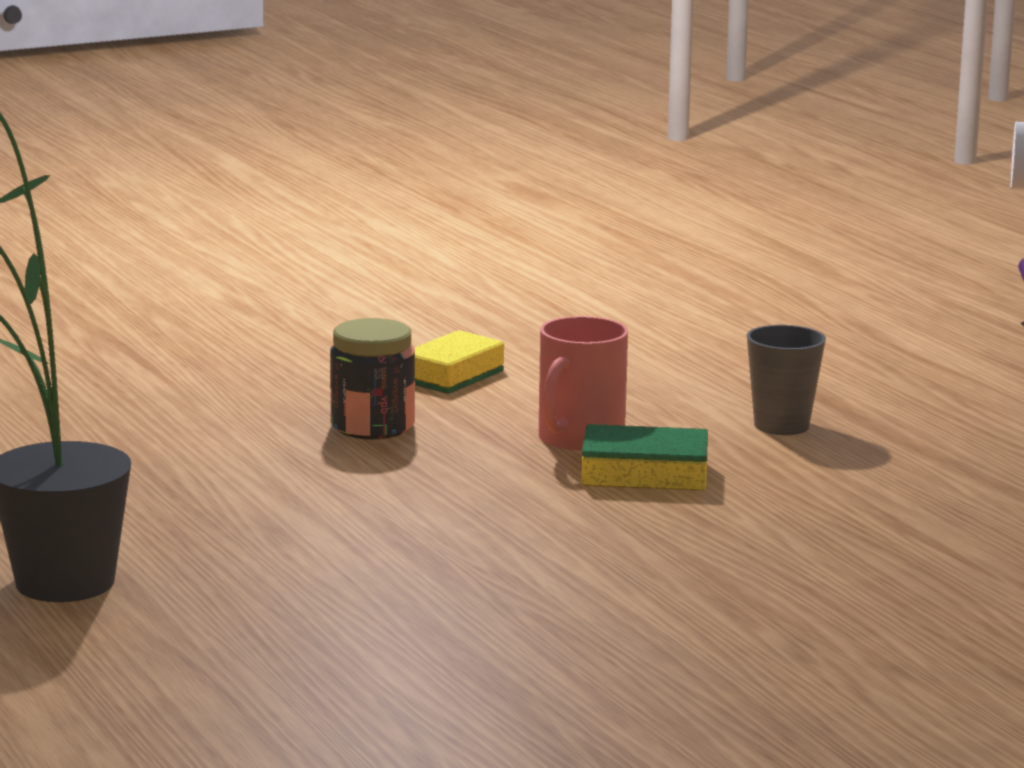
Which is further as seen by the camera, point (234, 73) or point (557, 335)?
point (234, 73)

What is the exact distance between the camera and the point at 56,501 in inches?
79.75

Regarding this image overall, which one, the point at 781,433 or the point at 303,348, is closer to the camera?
the point at 781,433

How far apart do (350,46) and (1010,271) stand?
1409mm

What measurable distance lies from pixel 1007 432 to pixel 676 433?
1.094 ft

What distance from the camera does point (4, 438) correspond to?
2413 mm

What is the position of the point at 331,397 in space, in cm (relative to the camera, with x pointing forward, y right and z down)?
(243.3, -16.6, 1.2)

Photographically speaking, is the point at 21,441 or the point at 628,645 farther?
the point at 21,441

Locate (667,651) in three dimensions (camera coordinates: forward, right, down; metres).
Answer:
(1.999, 0.117, 0.202)

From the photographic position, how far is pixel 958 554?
218.6 centimetres

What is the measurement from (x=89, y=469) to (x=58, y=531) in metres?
0.057

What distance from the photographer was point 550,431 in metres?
2.412

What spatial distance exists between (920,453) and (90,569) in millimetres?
784

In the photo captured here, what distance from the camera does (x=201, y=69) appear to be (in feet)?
12.744

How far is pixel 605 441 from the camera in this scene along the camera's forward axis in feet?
7.652

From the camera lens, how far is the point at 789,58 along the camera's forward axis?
401.4 centimetres

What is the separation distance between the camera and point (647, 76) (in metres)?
3.881
